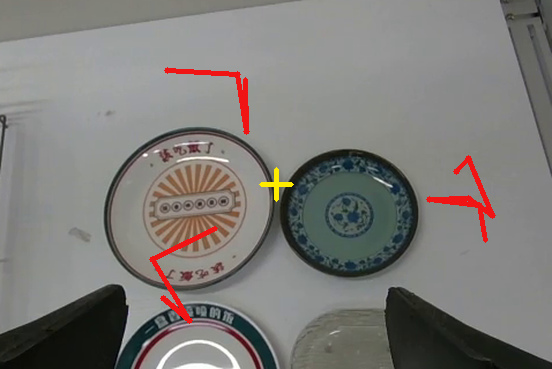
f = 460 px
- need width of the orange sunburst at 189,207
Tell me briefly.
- roughly 0.12 meters
